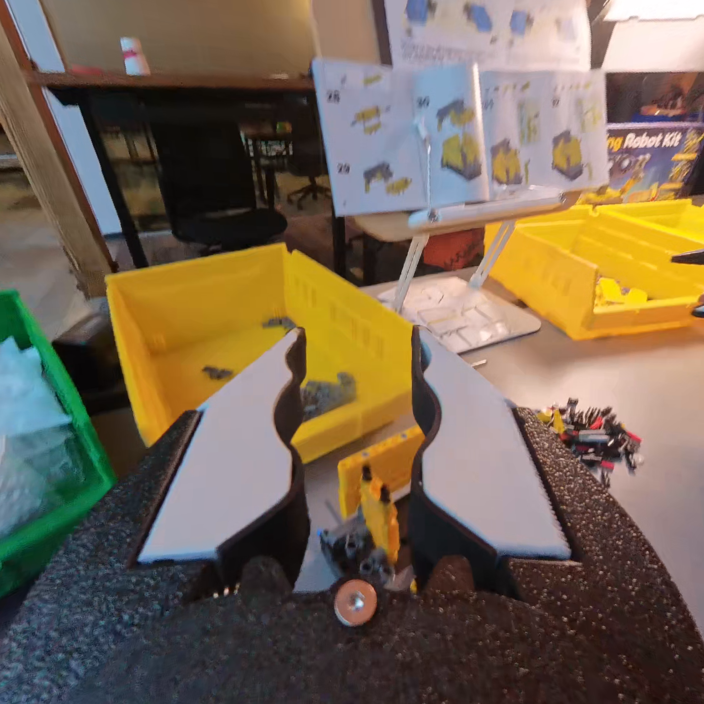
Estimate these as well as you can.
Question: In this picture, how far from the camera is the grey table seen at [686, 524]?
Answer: 25.7 centimetres

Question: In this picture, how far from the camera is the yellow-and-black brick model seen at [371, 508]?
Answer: 19.2 centimetres

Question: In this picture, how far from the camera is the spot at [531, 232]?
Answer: 66.8 centimetres

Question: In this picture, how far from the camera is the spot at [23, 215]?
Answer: 411.1 centimetres

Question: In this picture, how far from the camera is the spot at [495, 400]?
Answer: 9.5 centimetres

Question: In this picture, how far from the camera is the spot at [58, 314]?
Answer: 211.2 centimetres

